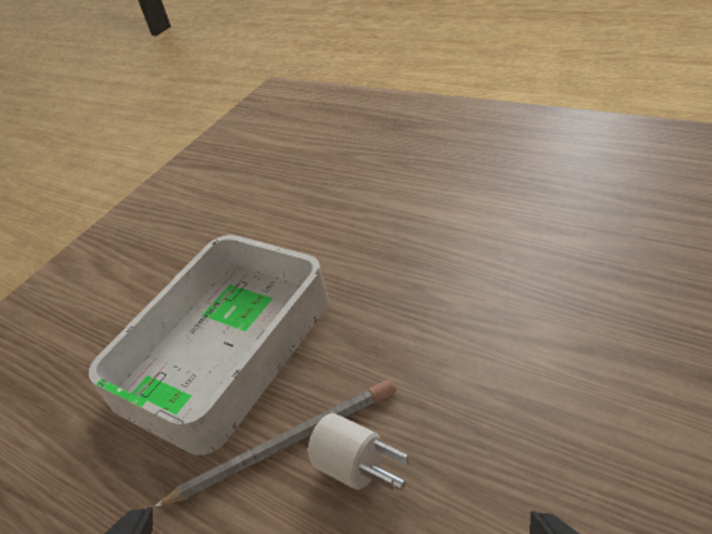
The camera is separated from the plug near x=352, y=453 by 26.7 cm.
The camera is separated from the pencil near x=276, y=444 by 29.9 cm.
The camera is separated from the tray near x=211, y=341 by 36.0 cm.
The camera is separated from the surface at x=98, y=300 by 40.9 cm.
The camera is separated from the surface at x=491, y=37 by 216.8 cm.
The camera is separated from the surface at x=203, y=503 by 28.9 cm.
